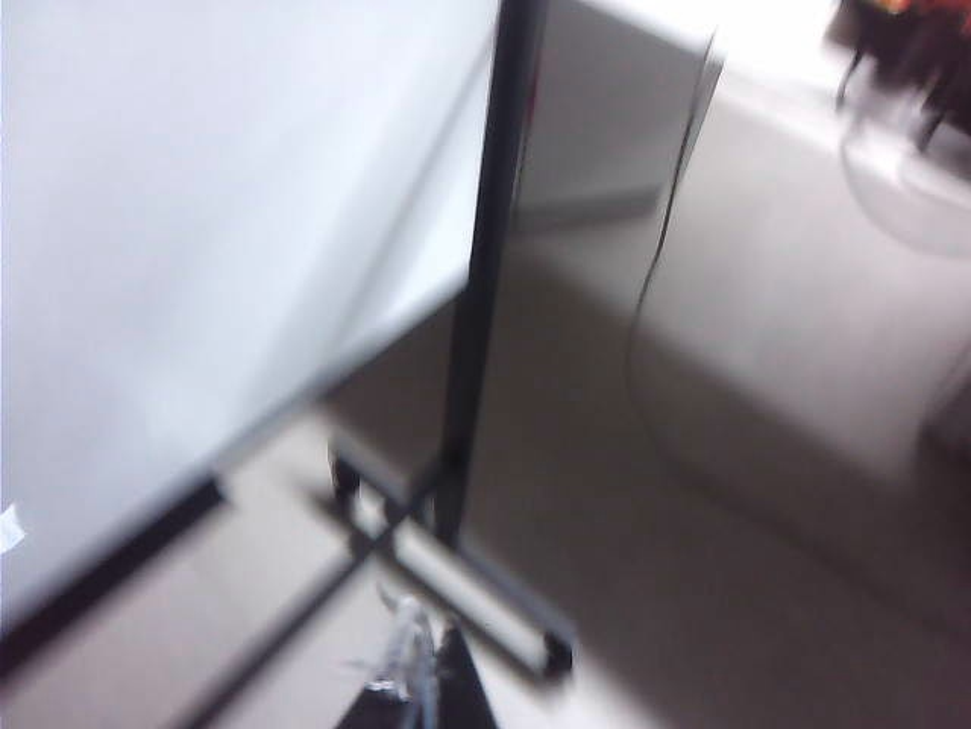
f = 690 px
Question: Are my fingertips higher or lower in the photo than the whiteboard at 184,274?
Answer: lower

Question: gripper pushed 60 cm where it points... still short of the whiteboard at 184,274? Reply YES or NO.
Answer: NO

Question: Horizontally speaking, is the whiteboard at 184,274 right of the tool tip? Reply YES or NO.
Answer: NO

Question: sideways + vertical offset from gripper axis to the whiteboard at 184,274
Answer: 17.4 cm to the left, 6.7 cm down

